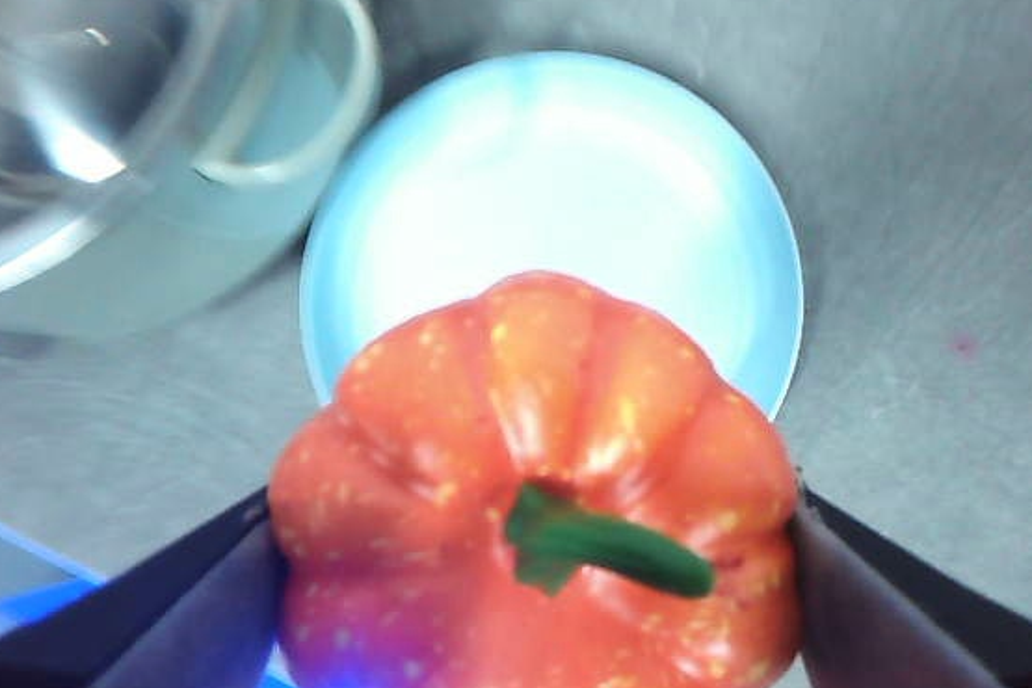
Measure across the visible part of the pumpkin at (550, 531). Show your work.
True size ≈ 6.7 cm
Edges: (274, 531), (783, 531)
Size in the image = 783 - 274 = 509 px
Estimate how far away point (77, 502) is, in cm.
37.8
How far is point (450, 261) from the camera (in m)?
0.364
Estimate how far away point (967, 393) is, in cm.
35.3
